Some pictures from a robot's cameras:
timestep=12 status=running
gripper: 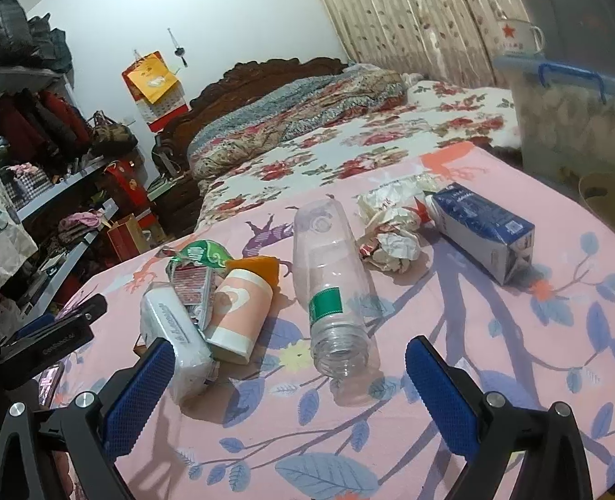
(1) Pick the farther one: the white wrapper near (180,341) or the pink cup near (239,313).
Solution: the pink cup
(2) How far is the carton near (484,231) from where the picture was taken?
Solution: about 21.1cm
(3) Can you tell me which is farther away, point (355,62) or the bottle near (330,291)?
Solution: point (355,62)
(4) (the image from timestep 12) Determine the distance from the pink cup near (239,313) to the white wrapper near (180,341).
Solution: about 6.1cm
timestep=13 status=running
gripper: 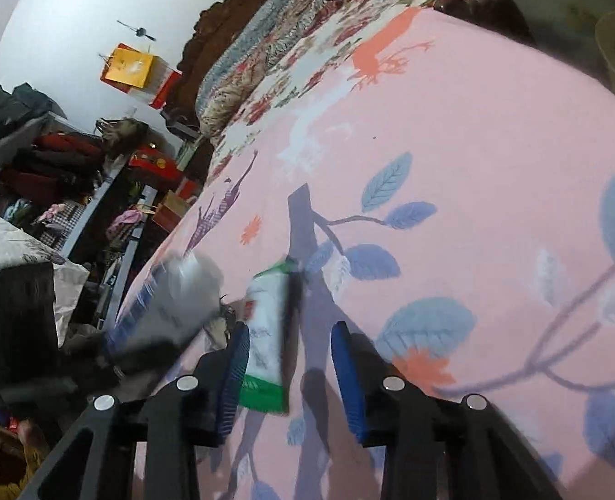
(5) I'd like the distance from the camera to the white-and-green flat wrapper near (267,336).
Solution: about 14.7cm
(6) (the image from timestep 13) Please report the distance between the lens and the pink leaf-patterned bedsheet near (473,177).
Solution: about 11.3cm
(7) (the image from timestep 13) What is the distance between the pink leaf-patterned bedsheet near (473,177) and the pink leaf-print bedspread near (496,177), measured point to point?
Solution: about 1.2cm
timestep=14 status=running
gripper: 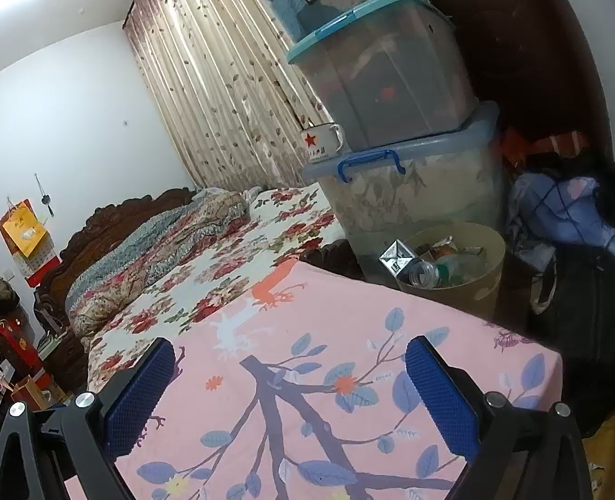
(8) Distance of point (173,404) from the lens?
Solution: about 35.1cm
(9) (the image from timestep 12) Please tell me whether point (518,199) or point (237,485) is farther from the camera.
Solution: point (518,199)
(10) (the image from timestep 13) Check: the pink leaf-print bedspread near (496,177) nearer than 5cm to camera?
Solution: no
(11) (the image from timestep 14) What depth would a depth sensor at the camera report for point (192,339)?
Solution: about 53.5cm
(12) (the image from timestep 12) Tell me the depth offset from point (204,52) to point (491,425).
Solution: about -175.8cm
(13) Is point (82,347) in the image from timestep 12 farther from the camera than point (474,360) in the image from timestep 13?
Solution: yes
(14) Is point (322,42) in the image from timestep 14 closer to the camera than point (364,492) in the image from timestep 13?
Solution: no
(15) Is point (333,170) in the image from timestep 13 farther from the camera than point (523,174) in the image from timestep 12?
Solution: no
